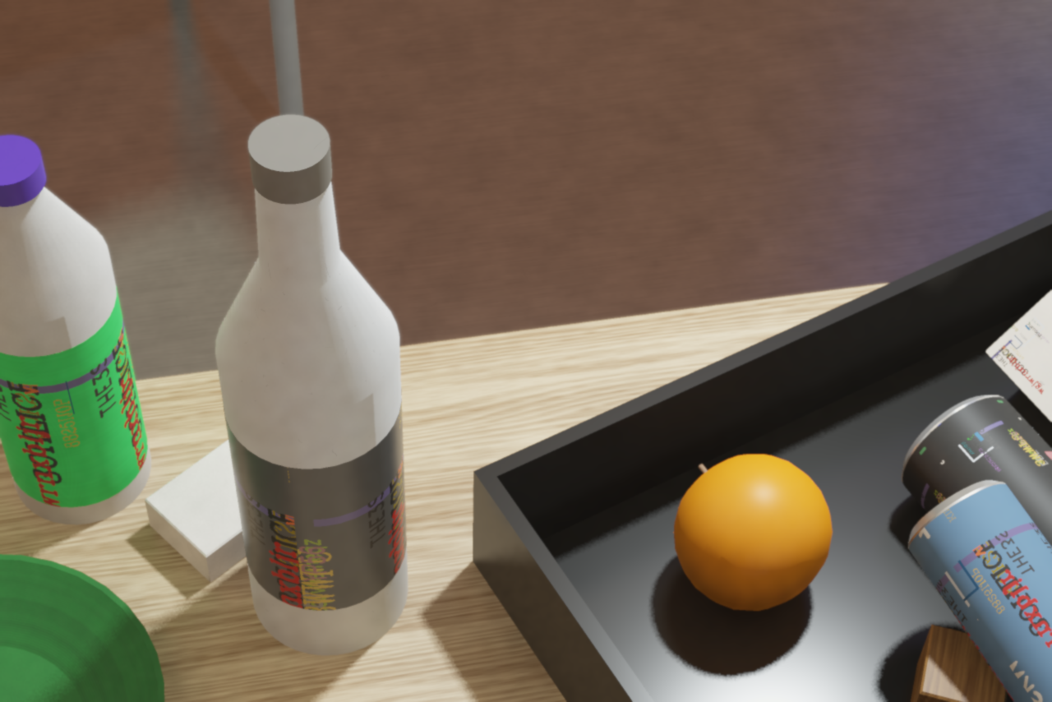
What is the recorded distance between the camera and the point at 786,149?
7.818ft

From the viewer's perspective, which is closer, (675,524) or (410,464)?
(675,524)

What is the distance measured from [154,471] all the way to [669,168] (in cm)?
145.1

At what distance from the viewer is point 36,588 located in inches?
35.95

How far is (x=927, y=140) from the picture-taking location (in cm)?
239.9

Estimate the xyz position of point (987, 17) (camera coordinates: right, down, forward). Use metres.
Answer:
(0.612, -0.442, 2.553)

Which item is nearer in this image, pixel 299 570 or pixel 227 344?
pixel 227 344

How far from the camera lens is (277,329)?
2.480 feet

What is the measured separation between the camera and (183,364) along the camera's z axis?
2138 mm

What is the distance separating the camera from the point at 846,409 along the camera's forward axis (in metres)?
1.015

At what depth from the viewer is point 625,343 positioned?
104.4 centimetres

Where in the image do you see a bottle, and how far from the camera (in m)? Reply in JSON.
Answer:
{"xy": [62, 356], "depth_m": 0.863}

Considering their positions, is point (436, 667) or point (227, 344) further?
point (436, 667)

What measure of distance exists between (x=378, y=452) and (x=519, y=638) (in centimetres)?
15.7

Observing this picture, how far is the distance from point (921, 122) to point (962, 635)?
1.619m

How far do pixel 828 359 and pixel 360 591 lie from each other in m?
0.273

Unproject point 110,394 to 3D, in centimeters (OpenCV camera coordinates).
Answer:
(-19.5, 2.0, 90.3)

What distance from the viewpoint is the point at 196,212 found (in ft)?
7.502
